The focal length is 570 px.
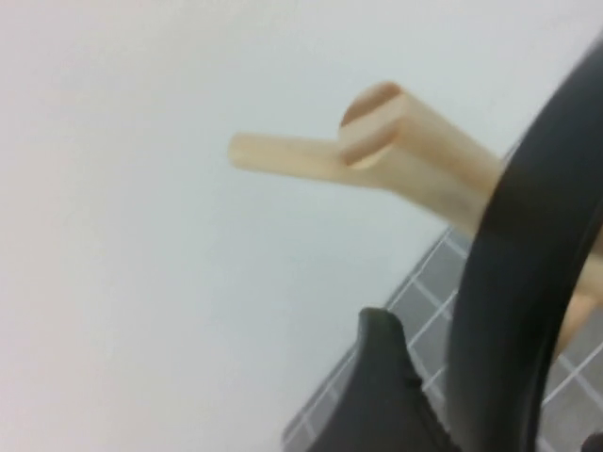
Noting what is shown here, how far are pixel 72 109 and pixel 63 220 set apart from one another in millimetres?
83

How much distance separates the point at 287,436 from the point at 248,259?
0.231 metres

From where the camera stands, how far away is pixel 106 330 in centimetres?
47.0

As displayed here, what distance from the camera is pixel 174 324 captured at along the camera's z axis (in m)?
0.493

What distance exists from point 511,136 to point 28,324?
0.435 metres

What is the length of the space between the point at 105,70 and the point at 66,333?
21.4 centimetres

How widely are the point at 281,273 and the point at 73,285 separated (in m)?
0.171

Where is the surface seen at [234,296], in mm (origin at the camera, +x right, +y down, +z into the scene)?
(-54, 55, 502)

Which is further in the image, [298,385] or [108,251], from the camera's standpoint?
[298,385]

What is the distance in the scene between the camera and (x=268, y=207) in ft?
1.537

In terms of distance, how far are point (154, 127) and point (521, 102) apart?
315 mm

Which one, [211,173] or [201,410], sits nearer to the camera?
[211,173]

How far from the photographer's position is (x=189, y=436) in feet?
1.867

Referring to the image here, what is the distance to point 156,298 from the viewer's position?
1.550 ft

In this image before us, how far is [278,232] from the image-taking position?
485 mm

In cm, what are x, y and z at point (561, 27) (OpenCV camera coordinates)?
(22.1, -17.2, 47.9)

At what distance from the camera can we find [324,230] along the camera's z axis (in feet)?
1.647

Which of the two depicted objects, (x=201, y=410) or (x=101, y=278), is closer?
(x=101, y=278)

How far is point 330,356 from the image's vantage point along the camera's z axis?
58.7cm

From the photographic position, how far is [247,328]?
20.76 inches

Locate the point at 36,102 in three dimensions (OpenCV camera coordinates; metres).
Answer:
(-0.164, -0.083, 0.365)
